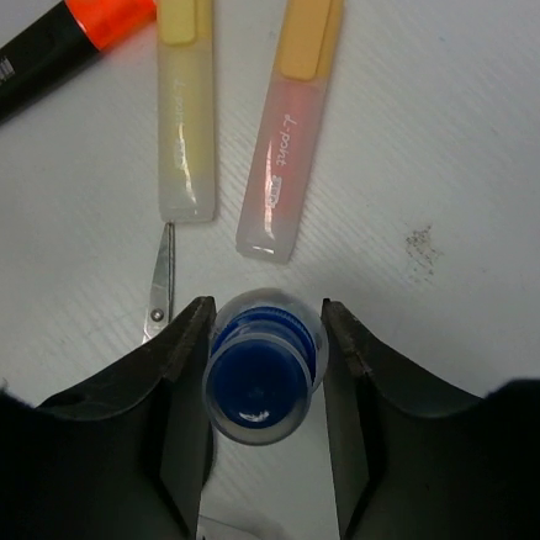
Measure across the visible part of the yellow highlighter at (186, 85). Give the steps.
Real span: about 2.3 cm
Opposite edges: (158, 86), (212, 85)
Span in the image = sqrt((212 - 158)^2 + (86 - 85)^2) = 54 px
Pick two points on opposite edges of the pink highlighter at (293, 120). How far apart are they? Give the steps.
Real span: about 2.4 cm
Opposite edges: (263, 114), (319, 126)
Span in the image = sqrt((319 - 263)^2 + (126 - 114)^2) = 57 px
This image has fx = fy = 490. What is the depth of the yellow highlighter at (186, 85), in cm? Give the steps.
Distance from the camera = focal length * real span / span in the image = 490 * 2.3 / 54 = 20.9 cm
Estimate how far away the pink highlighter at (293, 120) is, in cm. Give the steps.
Distance from the camera = focal length * real span / span in the image = 490 * 2.4 / 57 = 20.6 cm
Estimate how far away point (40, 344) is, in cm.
21.2
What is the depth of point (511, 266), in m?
0.195
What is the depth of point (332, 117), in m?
0.207
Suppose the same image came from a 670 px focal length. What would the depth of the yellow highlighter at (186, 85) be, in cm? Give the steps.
Distance from the camera = focal length * real span / span in the image = 670 * 2.3 / 54 = 28.5 cm
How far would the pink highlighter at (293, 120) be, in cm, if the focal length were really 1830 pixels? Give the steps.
Distance from the camera = focal length * real span / span in the image = 1830 * 2.4 / 57 = 77.1 cm
